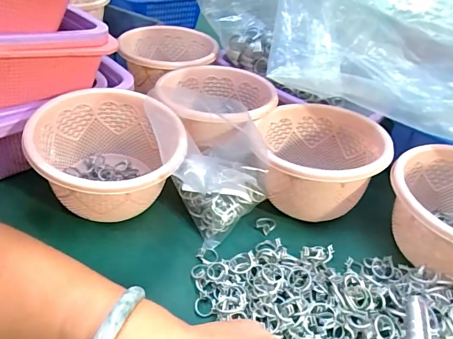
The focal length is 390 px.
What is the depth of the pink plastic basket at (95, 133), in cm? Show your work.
Edges: (21, 148), (187, 148)
Actual span ≈ 17.2 cm
Span in pixels = 187 − 21 = 166 px
Depth = focal length × actual span / span in pixels = 390 × 17.2 / 166 = 40.4 cm
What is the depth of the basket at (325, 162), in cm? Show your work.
Edges: (268, 155), (393, 155)
Actual span ≈ 14.1 cm
Span in pixels = 393 − 268 = 125 px
Depth = focal length × actual span / span in pixels = 390 × 14.1 / 125 = 44.0 cm
